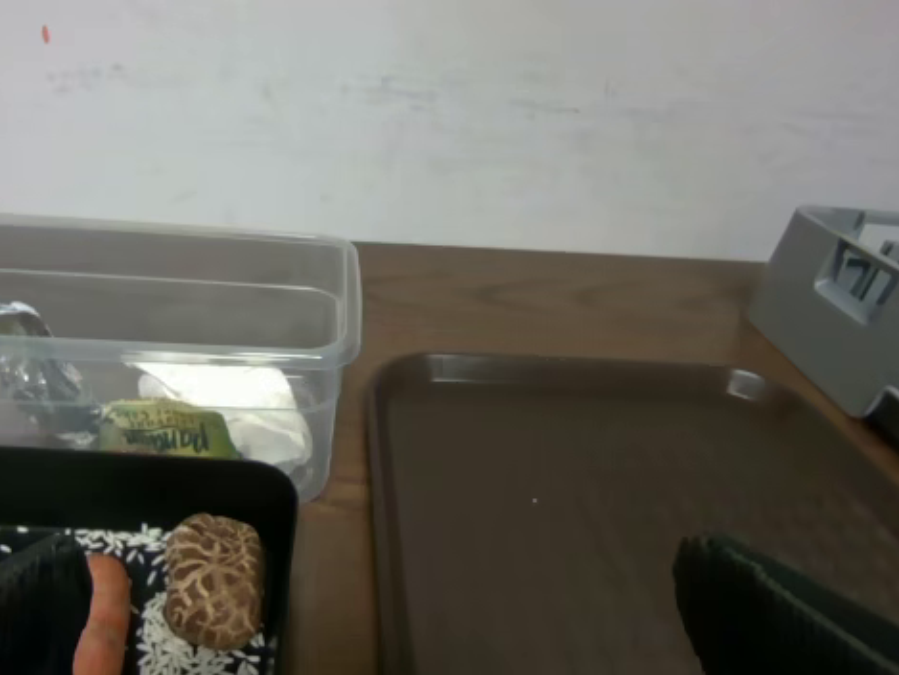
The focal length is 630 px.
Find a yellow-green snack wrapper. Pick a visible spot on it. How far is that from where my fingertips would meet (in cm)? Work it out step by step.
Where the fingertips would meet: pixel (380, 566), depth ~ 9.5 cm
Yellow-green snack wrapper: pixel (165, 428), depth ~ 27.7 cm
Ahead = object depth - fingertip depth = 27.7 - 9.5 = 18.2 cm
Right of the fingertips ~ -9.8 cm
Down from the fingertips ~ 0.3 cm
Straight-line distance = sqrt(ahead**2 + right**2 + down**2) = sqrt(18.2**2 + (-9.8)**2 + 0.3**2) = 20.7 cm
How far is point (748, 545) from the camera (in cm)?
32.1
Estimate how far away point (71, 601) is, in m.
0.090
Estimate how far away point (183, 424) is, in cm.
27.6
